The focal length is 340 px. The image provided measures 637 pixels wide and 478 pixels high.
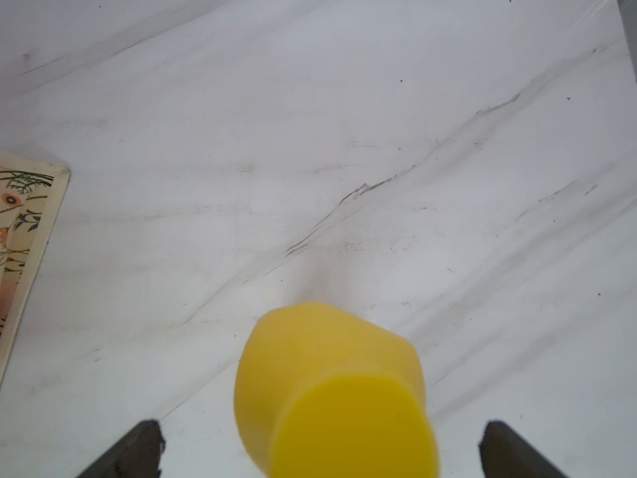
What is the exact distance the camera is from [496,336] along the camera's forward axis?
0.293 m

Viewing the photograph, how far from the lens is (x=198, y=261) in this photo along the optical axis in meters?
0.293

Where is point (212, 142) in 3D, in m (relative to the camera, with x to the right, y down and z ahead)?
(-0.097, -0.082, 0.315)

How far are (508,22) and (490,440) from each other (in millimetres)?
400

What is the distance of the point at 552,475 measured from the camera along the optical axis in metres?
0.070

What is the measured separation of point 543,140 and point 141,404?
0.424 meters

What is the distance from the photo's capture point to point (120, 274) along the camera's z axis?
0.288 metres

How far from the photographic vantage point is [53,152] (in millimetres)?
307

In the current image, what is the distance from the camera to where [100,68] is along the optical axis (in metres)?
0.325

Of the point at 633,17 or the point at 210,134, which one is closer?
the point at 210,134

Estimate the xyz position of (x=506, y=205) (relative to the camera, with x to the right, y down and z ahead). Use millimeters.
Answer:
(176, -29, 317)

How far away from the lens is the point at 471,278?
0.302m

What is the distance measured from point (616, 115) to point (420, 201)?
0.221m

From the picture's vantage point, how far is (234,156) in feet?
1.029

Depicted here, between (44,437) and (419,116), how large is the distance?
409mm

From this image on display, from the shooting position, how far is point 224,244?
297 millimetres

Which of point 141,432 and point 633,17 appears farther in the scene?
point 633,17

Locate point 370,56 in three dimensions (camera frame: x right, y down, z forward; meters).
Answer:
(0.051, -0.167, 0.340)

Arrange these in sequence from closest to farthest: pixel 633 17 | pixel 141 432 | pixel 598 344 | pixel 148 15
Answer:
pixel 141 432 < pixel 598 344 < pixel 148 15 < pixel 633 17

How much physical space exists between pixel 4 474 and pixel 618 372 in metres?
0.508

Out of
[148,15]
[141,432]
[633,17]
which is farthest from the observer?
[633,17]

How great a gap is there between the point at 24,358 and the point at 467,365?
14.39 inches

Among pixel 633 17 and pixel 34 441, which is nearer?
pixel 34 441
